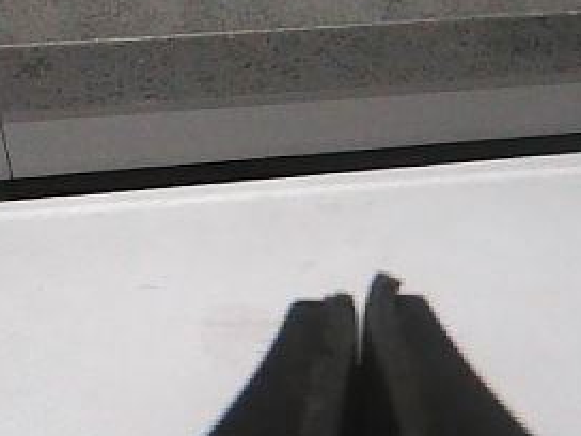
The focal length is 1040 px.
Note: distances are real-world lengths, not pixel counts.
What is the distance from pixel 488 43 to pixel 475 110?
0.048 metres

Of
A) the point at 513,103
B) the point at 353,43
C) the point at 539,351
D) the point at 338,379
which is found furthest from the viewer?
the point at 513,103

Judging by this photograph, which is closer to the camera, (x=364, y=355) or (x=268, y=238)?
(x=364, y=355)

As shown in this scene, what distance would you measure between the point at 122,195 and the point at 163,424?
179mm

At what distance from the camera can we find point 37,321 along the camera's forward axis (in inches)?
20.24

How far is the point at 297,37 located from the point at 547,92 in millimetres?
155

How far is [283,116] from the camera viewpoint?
0.589m

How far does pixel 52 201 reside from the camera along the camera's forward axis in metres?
0.596

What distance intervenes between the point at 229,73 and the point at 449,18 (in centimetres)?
12.3

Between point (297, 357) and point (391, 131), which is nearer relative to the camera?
point (297, 357)

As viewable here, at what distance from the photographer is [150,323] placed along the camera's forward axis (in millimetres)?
509

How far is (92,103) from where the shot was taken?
569 mm

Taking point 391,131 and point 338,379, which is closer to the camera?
point 338,379

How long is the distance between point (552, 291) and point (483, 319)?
41 millimetres

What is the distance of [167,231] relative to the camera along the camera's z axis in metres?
0.569

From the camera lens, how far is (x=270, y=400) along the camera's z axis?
9.7 cm

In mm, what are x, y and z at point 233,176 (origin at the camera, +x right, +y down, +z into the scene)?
(-33, -24, 609)

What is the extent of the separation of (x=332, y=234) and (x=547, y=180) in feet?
0.436

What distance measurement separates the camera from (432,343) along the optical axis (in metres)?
0.107

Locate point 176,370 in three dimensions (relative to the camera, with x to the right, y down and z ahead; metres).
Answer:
(-0.051, 0.068, 0.483)

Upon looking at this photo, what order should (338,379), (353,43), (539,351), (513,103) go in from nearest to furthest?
(338,379) → (539,351) → (353,43) → (513,103)

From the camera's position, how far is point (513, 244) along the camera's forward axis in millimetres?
546

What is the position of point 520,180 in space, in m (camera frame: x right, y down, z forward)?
(0.132, -0.021, 0.595)
